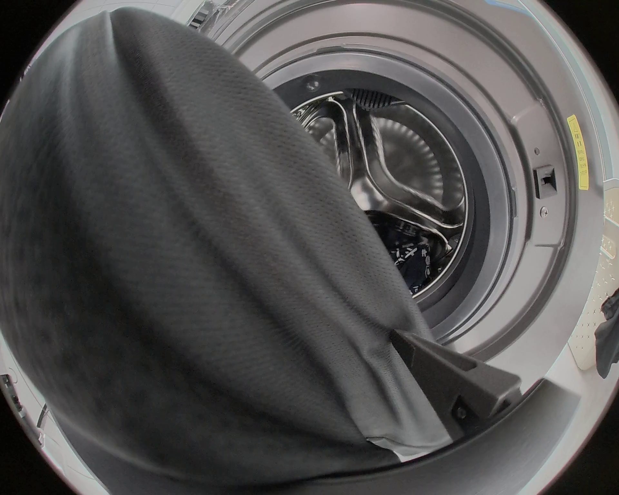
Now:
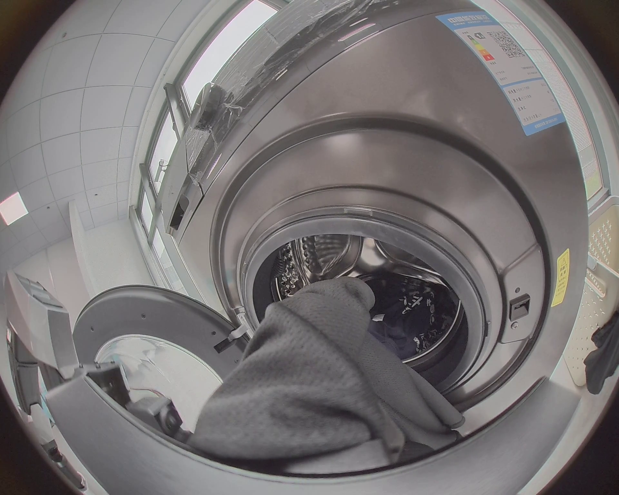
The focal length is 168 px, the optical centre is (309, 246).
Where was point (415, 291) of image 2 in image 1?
[409, 242]
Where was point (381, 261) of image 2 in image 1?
[374, 201]
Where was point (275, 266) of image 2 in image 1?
hidden
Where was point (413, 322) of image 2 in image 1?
[407, 272]
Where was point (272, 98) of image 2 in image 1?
out of view
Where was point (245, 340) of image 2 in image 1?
hidden
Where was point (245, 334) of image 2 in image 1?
hidden
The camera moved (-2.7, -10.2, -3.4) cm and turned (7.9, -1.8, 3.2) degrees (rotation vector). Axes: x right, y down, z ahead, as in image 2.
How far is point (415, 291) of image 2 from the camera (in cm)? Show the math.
In image 1: (409, 242)
Lens distortion: too large to triangulate
Depth: about 43.7 cm
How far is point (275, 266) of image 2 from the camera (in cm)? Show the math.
In image 1: hidden, so can't triangulate
Depth: about 26.9 cm
